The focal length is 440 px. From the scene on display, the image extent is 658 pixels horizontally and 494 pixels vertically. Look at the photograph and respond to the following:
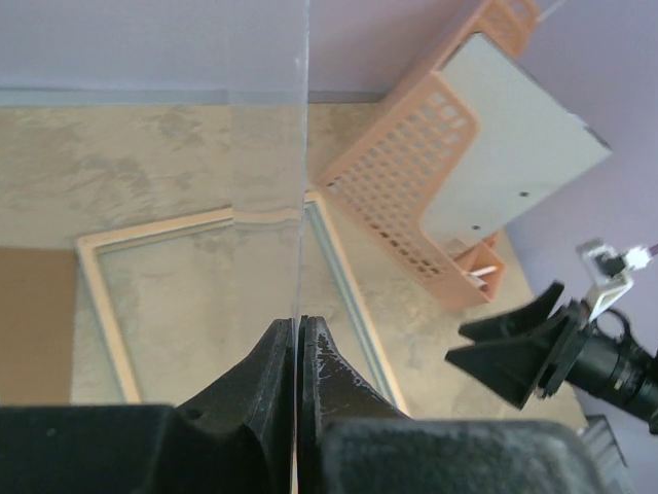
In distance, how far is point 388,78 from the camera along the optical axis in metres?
0.814

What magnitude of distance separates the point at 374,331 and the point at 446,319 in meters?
0.159

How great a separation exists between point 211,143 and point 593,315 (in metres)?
0.506

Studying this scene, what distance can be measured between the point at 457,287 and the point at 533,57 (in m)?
0.480

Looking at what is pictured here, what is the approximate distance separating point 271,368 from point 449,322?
69.1 centimetres

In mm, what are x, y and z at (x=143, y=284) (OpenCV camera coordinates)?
(-219, 44, 516)

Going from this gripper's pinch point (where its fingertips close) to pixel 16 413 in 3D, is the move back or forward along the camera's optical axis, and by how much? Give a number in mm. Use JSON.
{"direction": "back", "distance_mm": 115}

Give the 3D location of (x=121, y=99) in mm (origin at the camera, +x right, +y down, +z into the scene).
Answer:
(-272, -194, 575)

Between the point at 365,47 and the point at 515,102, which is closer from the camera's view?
the point at 515,102

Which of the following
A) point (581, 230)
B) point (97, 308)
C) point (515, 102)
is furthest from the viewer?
point (581, 230)

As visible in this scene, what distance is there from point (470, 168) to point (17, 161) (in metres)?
0.554

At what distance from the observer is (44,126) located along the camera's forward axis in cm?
51.6

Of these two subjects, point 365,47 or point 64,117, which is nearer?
point 64,117

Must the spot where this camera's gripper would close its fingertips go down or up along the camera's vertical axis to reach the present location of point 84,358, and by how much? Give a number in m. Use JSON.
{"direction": "down", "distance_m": 0.092}

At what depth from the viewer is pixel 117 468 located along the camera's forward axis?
0.030 meters

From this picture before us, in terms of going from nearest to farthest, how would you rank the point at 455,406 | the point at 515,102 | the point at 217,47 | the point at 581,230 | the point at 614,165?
the point at 515,102 → the point at 217,47 → the point at 455,406 → the point at 614,165 → the point at 581,230

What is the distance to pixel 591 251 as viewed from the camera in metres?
0.407

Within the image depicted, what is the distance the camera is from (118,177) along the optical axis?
21.30 inches

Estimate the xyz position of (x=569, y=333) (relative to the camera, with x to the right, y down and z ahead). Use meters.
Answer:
(0.202, 0.073, 0.372)

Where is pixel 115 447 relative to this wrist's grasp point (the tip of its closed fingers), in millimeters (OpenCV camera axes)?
(-6, -12, -117)

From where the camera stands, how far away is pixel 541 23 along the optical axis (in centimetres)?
81.4

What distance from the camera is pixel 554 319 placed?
38.7 cm

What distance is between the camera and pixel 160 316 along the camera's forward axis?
514 millimetres

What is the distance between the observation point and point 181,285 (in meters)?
0.538

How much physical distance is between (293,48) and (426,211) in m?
0.298

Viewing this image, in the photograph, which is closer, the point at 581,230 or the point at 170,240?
the point at 170,240

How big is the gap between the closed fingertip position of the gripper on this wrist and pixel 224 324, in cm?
42.5
